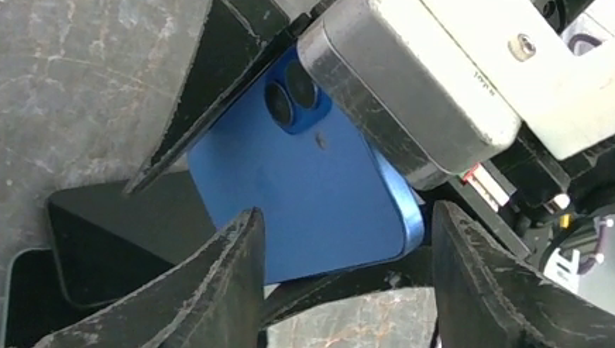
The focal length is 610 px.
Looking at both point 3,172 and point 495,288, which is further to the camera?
point 3,172

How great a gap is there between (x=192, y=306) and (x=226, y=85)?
0.11m

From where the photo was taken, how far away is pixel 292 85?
7.31 inches

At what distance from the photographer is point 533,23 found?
0.12 metres

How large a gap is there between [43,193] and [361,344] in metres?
0.23

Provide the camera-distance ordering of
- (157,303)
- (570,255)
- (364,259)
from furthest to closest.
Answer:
1. (570,255)
2. (364,259)
3. (157,303)

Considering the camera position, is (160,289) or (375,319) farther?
(375,319)

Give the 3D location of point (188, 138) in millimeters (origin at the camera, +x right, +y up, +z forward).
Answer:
(-41, 13, 218)

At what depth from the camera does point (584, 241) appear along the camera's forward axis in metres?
0.55

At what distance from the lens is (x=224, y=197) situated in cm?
24.9

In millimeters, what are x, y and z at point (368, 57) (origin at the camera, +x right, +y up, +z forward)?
(12, 22, 112)

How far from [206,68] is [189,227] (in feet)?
0.73

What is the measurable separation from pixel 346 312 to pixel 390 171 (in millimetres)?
279

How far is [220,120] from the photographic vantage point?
22.5 cm

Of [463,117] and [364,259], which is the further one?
[364,259]

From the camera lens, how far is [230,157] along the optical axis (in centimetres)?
23.1

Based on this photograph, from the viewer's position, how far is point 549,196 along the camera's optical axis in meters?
0.12

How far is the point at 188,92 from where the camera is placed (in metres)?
0.20

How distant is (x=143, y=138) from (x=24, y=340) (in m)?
0.14

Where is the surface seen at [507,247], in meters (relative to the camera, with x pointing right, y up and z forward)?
(0.057, -0.021, 0.170)

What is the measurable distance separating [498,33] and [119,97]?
1.110ft

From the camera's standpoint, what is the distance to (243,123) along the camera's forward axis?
21.5 cm

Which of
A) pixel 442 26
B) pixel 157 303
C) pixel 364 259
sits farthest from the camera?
pixel 364 259
